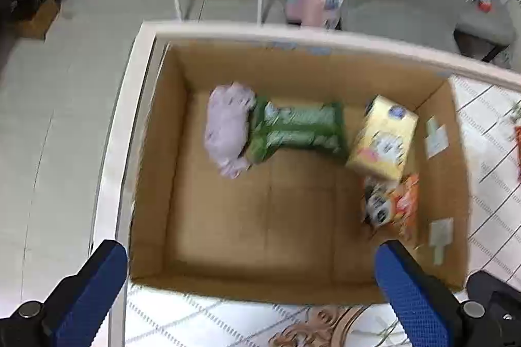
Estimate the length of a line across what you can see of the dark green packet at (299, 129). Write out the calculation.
Actual span ≈ 12.4 cm
Edges: (250, 129), (344, 129)
Span in pixels = 344 − 250 = 94 px
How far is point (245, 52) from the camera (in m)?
0.343
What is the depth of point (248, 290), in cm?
29.8
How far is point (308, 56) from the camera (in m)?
0.339
